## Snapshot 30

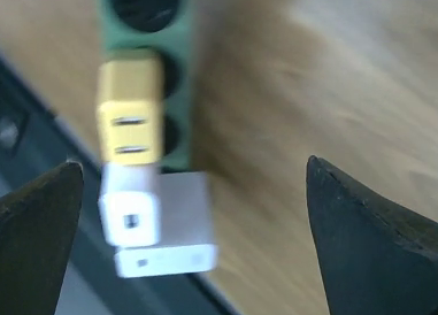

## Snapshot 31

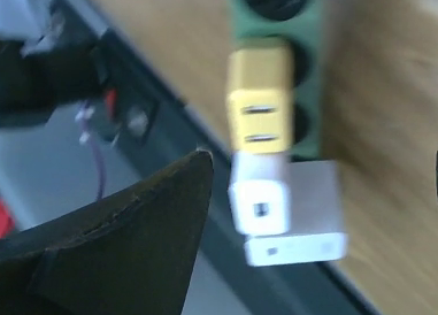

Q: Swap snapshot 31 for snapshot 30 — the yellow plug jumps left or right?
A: left
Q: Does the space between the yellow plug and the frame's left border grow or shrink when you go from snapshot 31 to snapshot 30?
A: shrink
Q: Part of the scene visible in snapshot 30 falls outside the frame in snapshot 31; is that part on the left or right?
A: right
